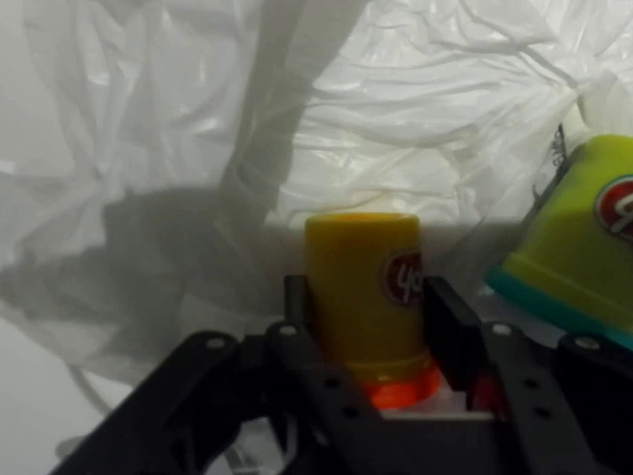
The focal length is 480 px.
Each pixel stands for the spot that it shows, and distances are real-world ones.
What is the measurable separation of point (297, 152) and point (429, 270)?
64mm

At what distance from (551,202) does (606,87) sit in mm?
39

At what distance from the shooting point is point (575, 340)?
125mm

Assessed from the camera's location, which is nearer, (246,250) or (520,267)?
(520,267)

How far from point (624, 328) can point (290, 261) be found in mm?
106

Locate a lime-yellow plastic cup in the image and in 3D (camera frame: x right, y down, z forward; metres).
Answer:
(612, 231), at (0.083, -0.002, 0.144)

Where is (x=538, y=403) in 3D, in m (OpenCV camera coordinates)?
(0.041, 0.031, 0.094)

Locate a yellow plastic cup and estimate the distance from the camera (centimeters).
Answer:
(365, 297), 14.8 centimeters

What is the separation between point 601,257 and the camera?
145mm

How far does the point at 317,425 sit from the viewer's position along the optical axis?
86 millimetres

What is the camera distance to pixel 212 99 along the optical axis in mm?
174

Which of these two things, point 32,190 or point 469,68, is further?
point 32,190

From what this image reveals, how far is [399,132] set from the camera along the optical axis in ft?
0.539

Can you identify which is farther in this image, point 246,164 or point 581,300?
point 246,164

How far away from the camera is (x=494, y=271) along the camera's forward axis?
6.41 inches

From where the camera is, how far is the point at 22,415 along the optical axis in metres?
0.236

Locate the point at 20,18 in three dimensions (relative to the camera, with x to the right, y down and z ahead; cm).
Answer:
(-11.9, -8.8, 18.7)

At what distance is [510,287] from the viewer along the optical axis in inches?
6.23
